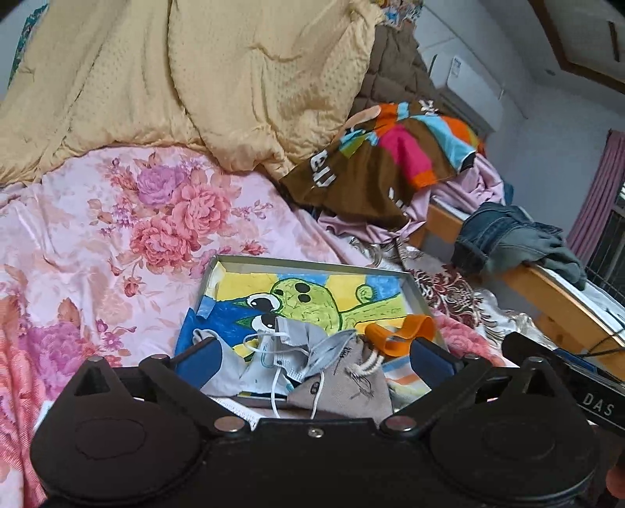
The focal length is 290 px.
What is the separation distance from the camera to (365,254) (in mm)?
615

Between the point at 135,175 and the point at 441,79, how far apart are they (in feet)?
5.306

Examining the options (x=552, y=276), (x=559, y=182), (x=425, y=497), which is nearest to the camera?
(x=425, y=497)

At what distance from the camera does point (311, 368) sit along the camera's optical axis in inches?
11.74

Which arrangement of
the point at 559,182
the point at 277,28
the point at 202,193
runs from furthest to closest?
the point at 559,182 > the point at 277,28 > the point at 202,193

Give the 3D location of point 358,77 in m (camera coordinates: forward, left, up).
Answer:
(0.711, -0.122, 0.560)

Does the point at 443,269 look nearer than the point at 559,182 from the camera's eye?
Yes

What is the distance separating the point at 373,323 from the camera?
35.5 centimetres

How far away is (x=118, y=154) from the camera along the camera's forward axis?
1.746 ft

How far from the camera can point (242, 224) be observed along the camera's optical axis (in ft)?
2.041

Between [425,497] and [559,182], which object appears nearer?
[425,497]

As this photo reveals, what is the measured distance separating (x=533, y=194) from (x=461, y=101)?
1.485 metres

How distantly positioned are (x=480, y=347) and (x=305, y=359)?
0.268 metres

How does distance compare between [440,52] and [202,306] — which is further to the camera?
[440,52]

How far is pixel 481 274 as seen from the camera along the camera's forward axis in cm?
52.3

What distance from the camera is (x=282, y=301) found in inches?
18.03

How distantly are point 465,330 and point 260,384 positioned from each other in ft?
1.045

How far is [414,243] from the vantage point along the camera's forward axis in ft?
2.262

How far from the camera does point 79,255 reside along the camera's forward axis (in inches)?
13.62

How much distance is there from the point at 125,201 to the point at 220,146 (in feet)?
0.870

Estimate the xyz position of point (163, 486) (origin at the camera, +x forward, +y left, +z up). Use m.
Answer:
(0.036, 0.027, -0.039)

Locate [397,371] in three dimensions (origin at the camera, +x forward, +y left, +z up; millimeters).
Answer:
(325, -97, -121)

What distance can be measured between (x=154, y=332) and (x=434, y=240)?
2.004ft
